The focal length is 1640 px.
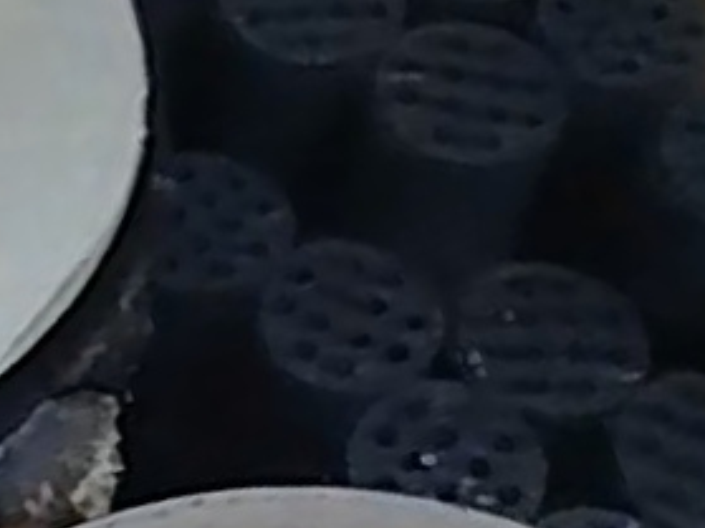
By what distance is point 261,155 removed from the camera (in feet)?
3.11

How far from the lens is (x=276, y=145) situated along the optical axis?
94.3 cm

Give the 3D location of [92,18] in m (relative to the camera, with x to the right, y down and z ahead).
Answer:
(-0.109, -0.103, 0.686)

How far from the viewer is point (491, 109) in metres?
0.88

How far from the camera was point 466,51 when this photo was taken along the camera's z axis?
2.997ft

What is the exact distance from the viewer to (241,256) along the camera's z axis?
0.94 metres

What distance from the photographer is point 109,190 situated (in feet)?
2.07

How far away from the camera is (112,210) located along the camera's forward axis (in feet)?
2.05

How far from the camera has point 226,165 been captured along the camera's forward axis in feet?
3.13

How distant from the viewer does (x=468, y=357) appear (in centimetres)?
90.7

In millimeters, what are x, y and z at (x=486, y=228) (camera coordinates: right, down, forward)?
(72, -19, 933)

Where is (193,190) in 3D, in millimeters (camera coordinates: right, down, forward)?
(-92, -43, 951)
